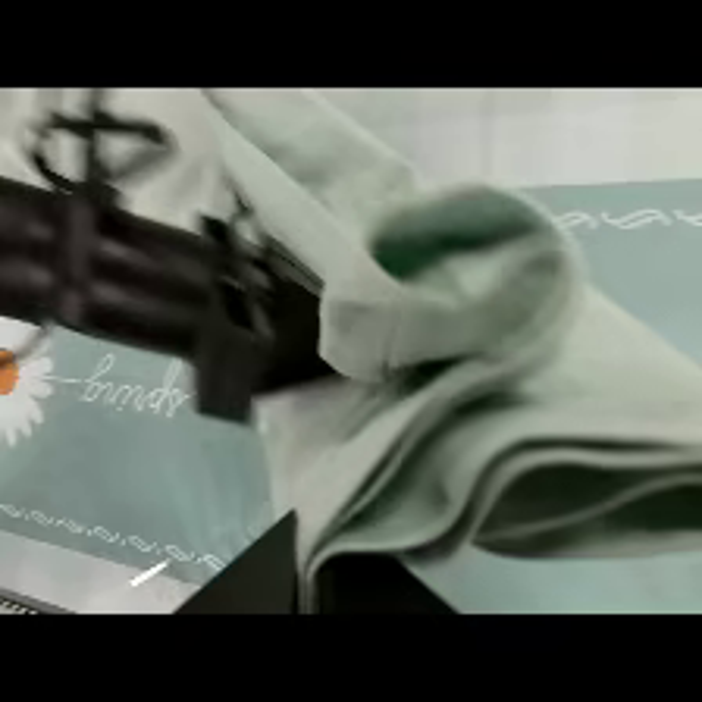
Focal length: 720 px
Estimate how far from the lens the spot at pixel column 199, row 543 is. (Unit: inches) Estimated at 20.1 in.
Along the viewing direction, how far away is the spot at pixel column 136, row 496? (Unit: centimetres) Looks like 54.0 cm.
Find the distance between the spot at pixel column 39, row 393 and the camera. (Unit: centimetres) It's roughly 59.2 cm from the lens.
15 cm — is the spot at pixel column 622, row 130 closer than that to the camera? Nope.
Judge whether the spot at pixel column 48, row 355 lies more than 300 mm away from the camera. Yep.
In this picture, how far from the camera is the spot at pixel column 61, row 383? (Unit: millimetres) It's roughly 579 mm from the lens.
